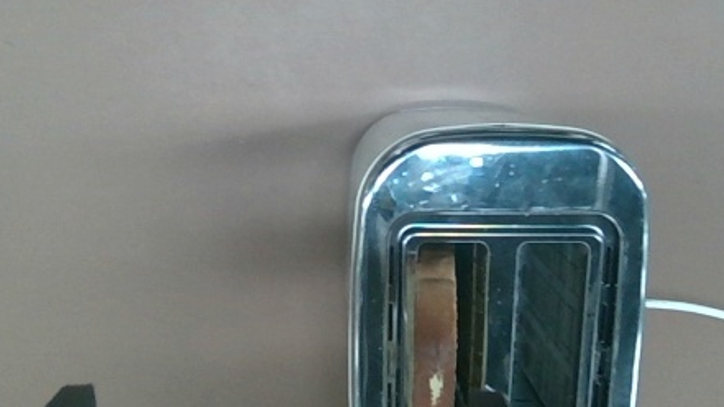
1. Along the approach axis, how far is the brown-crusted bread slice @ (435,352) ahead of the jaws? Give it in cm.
About 12.1 cm, forward only.
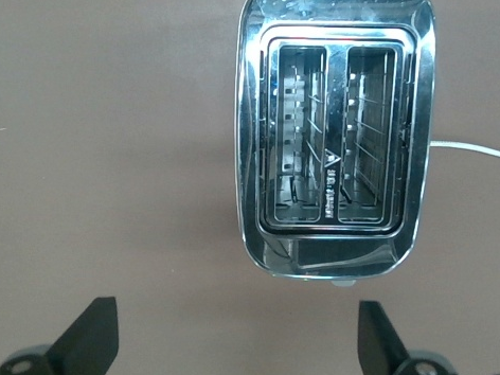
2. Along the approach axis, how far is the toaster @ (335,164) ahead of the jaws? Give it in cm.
About 16.5 cm, forward only.
